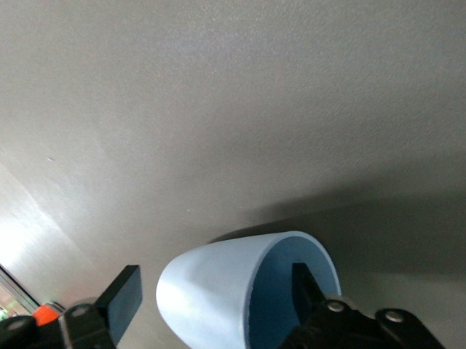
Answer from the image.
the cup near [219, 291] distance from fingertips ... 3.2 cm.
